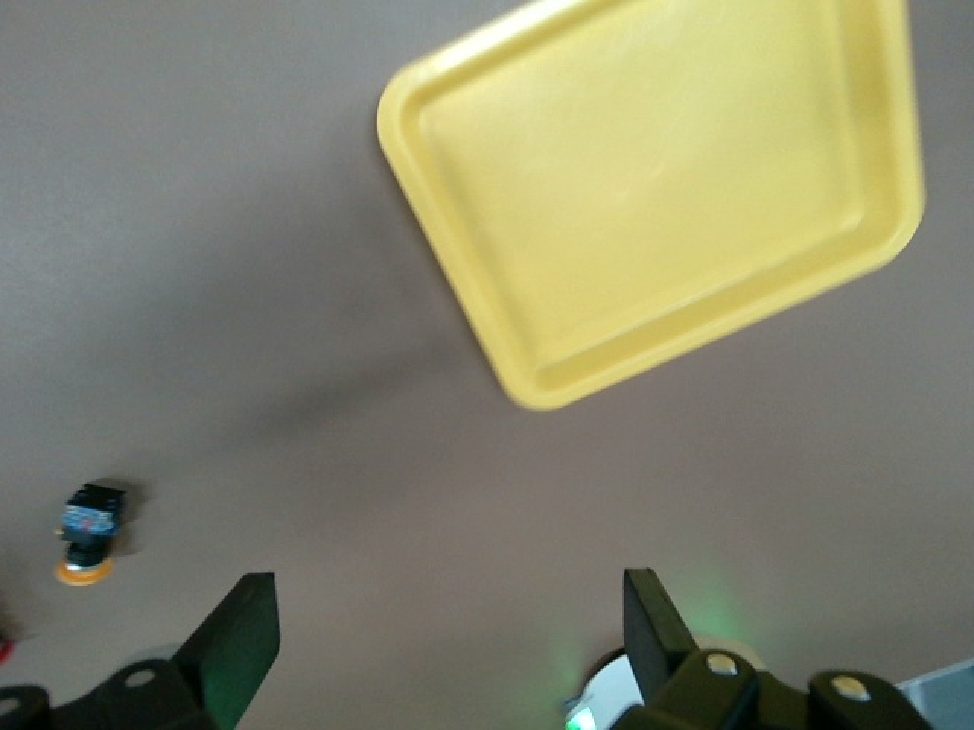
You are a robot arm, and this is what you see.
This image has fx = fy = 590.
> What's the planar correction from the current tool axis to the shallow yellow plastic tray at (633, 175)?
You'd move 0.116 metres to the right and 0.166 metres up.
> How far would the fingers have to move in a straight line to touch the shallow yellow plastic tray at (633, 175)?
Estimated at 0.343 metres.
